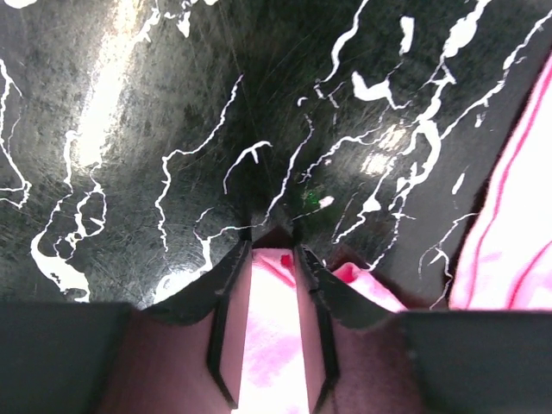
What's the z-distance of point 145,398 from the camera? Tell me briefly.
The distance between the lens and point 145,398 is 0.042 m.
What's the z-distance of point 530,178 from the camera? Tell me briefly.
The distance between the lens and point 530,178 is 0.144 m.
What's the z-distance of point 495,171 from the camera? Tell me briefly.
The distance between the lens and point 495,171 is 0.145 m.
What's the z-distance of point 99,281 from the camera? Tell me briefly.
The distance between the lens and point 99,281 is 0.154 m.
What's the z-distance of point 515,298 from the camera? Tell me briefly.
The distance between the lens and point 515,298 is 0.171 m.
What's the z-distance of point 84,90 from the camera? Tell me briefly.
The distance between the lens and point 84,90 is 0.111 m.
